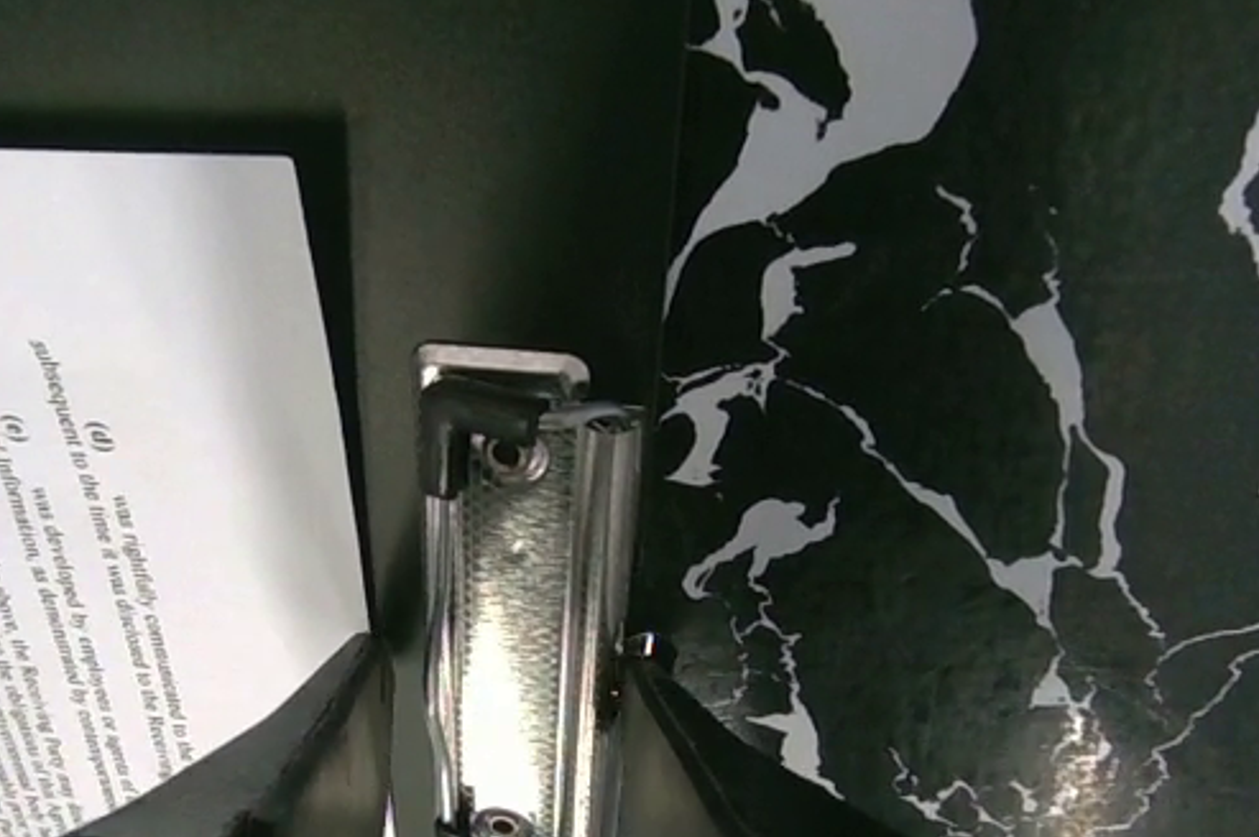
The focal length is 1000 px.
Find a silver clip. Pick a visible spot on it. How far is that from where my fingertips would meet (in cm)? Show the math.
Where the fingertips would meet: pixel (496, 682), depth ≈ 14.9 cm
Silver clip: pixel (529, 465), depth ≈ 12.8 cm
Forward = object depth - fingertip depth = 12.8 - 14.9 = -2.1 cm
Right of the fingertips ≈ 0.5 cm
Down from the fingertips ≈ -3.0 cm
Distance = sqrt(forward^2 + right^2 + down^2) = sqrt((-2.1)^2 + 0.5^2 + (-3.0)^2) = 3.7 cm
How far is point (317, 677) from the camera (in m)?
0.13
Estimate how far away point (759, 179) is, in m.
0.11
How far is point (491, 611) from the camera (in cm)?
14.1
